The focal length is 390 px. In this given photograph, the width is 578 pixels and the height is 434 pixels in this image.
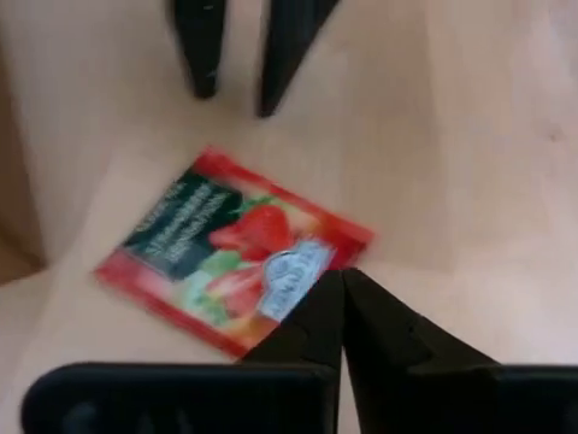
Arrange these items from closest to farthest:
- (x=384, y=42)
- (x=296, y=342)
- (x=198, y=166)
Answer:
1. (x=296, y=342)
2. (x=198, y=166)
3. (x=384, y=42)

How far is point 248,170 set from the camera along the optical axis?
160 mm

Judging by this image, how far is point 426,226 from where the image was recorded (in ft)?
0.506

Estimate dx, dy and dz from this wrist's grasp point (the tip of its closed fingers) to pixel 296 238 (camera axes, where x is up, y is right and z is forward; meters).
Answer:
(0.013, -0.011, 0.036)

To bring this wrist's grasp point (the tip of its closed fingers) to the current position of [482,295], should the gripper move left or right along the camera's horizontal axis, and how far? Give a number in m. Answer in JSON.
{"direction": "right", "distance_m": 0.058}

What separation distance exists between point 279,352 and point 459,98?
0.180 metres

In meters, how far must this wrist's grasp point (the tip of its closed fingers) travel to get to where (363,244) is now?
0.041

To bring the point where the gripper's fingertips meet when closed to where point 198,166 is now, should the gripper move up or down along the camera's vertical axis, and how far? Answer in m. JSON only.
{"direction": "up", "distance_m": 0.040}

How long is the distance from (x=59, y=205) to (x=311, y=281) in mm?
95

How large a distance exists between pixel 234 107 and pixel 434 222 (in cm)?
10.0

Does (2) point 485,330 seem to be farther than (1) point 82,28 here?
No

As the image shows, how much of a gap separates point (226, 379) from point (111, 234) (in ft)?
0.395

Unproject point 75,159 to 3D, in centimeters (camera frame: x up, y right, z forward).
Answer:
(2.2, -8.4, 15.5)

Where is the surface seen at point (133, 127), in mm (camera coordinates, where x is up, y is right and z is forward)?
(38, -65, 166)

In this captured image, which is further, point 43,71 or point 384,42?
point 384,42

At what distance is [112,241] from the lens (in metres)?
0.139

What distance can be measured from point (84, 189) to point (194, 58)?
0.232 ft

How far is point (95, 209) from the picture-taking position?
0.474 feet

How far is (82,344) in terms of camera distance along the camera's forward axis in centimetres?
12.1

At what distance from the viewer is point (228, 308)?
0.424 feet

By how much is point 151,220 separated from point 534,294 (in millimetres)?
146

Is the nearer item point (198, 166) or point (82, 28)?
point (198, 166)

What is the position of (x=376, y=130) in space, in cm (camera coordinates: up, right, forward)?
(4.0, 4.0, 17.8)

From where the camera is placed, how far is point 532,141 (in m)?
0.185

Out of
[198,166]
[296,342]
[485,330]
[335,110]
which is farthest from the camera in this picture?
[335,110]

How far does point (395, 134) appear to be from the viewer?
17.8 cm

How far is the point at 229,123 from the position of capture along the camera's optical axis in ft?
0.565
